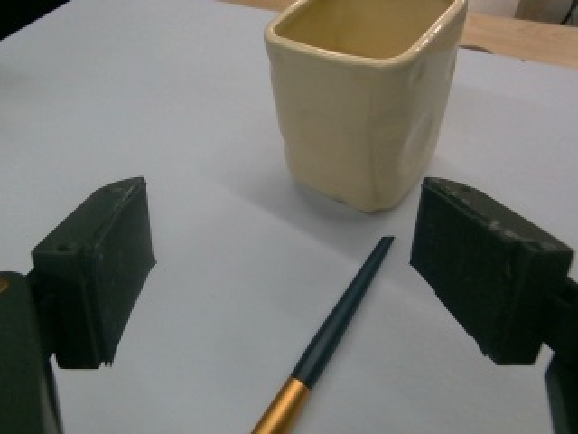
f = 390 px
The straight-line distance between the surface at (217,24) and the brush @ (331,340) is 39.9 cm.
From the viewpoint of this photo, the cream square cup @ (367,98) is 18.6 cm away.
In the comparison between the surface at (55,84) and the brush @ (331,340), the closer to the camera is the brush @ (331,340).
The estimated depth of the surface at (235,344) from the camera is 21.6 cm.
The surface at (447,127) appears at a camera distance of 30.0 cm.
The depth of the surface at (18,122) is 38.6 cm.
